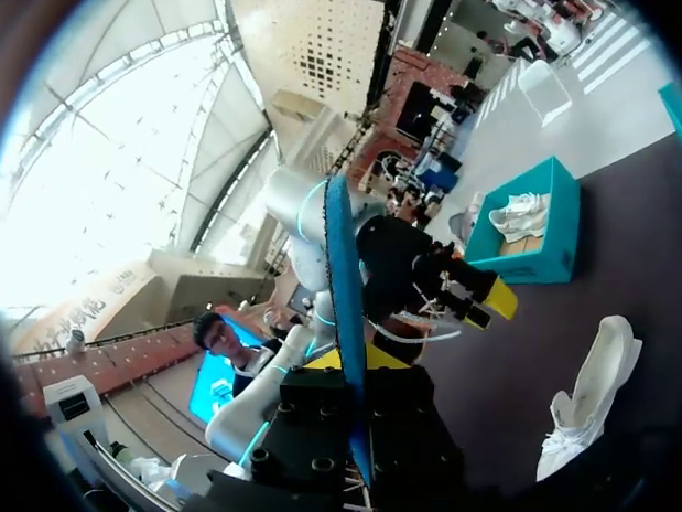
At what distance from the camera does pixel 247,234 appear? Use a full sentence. Pixel 247,234 lies at roughly 775.8 centimetres from the camera.
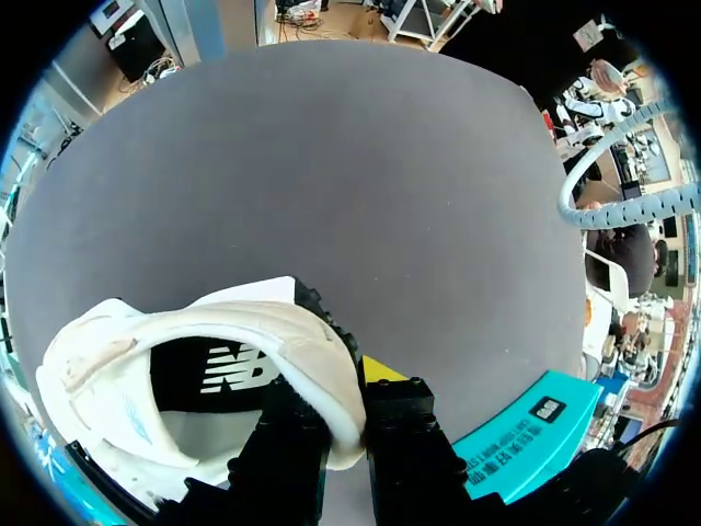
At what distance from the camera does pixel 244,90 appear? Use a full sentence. Pixel 244,90 lies at roughly 20.0 centimetres from the camera.
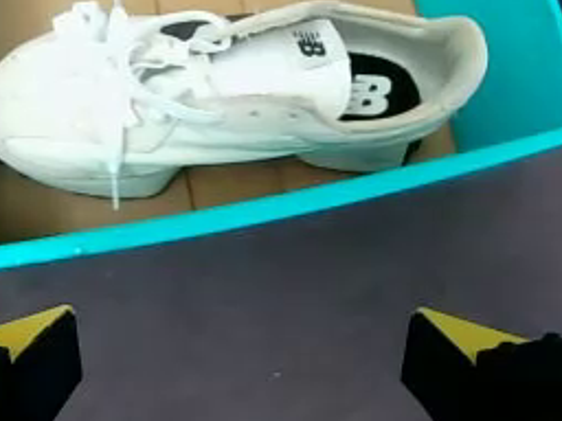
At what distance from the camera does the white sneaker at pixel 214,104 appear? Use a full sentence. The white sneaker at pixel 214,104 lies at roughly 20.3 centimetres from the camera.
